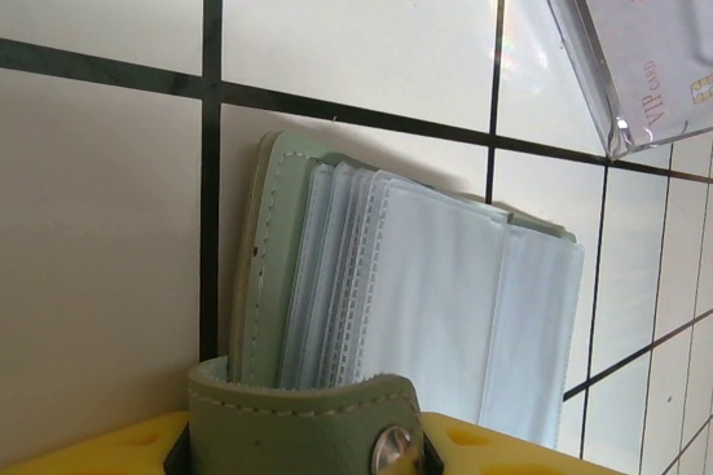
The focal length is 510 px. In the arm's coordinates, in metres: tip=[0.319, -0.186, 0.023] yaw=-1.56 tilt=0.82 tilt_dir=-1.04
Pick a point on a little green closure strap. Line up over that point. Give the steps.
Little green closure strap: at (286, 462)
Going straight down, the gripper lands at: (253, 410)
Offset right in the picture ~ -0.019 m, after correcting for the viewing angle (in raw pixels, the point is right of the landing spot)
Offset up in the picture ~ 0.008 m, after correcting for the viewing angle (in raw pixels, the point is below the landing spot)
Picture right, in the arm's axes = (cos(yaw), sin(yaw)) = (cos(-1.56), sin(-1.56)) = (0.011, -1.000)
Picture up, in the arm's axes = (-sin(yaw), cos(yaw)) = (1.000, 0.011)
Move = offset right * picture right + offset up * picture up = -0.019 * (0.011, -1.000) + 0.008 * (1.000, 0.011) = (0.008, 0.019) m
Target = tip + move = (0.319, -0.186) + (0.008, 0.019) = (0.327, -0.167) m
Length of the move = sqrt(0.008**2 + 0.019**2) = 0.021 m
Lined up to begin with (within 0.02 m)? 0.021 >= 0.02, so no
